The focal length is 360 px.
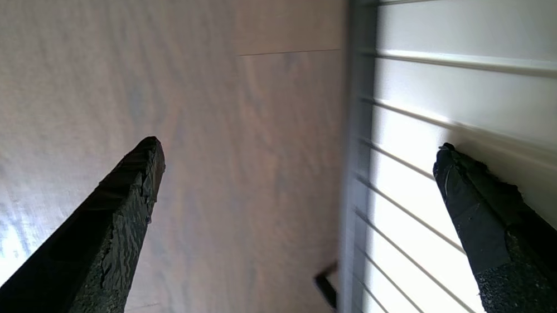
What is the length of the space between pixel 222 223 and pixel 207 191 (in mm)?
54

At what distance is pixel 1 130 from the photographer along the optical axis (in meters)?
0.355

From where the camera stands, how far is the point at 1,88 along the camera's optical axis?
1.138ft

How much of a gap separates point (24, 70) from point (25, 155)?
0.286 feet

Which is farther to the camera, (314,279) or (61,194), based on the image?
(314,279)

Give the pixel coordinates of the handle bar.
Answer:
(359,139)

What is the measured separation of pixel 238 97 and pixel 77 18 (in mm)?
188

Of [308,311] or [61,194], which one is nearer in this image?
[61,194]

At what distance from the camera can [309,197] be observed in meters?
0.520

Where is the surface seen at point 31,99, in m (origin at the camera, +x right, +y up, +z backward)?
(-0.253, 0.058, -0.360)

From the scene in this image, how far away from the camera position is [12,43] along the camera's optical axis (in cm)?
33.9

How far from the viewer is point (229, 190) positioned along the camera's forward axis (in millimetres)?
479

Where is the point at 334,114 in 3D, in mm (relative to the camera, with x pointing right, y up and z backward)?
(76, 57, -496)

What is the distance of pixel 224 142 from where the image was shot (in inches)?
18.01

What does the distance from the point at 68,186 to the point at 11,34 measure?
0.528 ft

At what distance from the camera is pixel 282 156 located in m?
0.491

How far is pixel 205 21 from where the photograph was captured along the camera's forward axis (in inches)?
15.90
